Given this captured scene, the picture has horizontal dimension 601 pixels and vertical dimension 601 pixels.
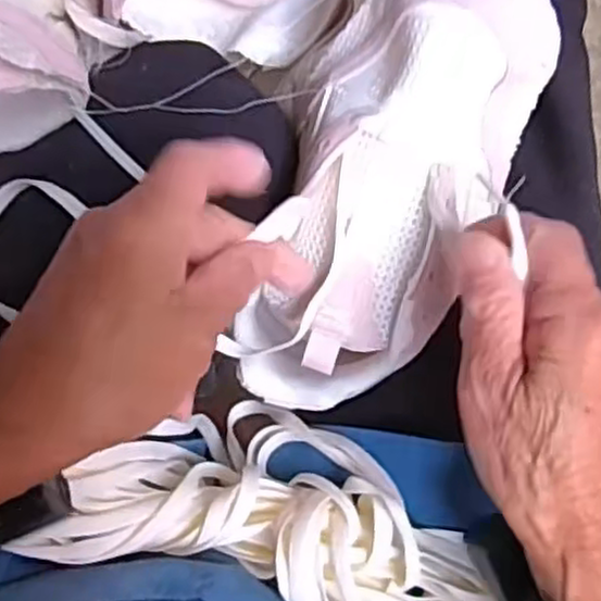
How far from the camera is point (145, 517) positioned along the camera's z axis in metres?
0.35

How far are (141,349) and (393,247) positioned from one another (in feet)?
0.48

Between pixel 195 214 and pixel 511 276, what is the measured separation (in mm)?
115

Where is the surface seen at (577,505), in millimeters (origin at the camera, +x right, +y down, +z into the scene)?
(95, 70, 268)

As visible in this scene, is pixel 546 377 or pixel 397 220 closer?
pixel 546 377

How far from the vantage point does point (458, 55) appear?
1.103 feet

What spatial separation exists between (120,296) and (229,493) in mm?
147

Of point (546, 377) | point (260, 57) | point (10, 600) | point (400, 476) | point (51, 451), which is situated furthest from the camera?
point (260, 57)

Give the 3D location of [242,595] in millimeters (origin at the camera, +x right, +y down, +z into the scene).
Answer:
(-25, 129, 347)

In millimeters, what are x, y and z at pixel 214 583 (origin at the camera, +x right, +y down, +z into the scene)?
(-37, 122, 342)

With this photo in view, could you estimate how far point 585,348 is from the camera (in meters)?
0.27

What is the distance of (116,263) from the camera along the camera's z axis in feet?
0.81

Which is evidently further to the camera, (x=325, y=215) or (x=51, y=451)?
(x=325, y=215)

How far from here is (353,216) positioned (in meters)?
0.35

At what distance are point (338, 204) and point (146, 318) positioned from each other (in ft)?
0.42

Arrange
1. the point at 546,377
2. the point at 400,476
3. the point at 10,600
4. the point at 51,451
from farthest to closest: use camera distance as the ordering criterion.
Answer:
the point at 400,476 > the point at 10,600 > the point at 546,377 > the point at 51,451

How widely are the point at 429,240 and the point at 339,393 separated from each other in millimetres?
96

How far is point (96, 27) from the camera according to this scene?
0.36 metres

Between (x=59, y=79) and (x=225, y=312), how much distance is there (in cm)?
13.1

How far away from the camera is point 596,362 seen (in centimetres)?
26.8

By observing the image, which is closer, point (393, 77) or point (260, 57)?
point (393, 77)

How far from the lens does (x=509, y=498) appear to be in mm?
275

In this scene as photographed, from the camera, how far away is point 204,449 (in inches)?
17.27
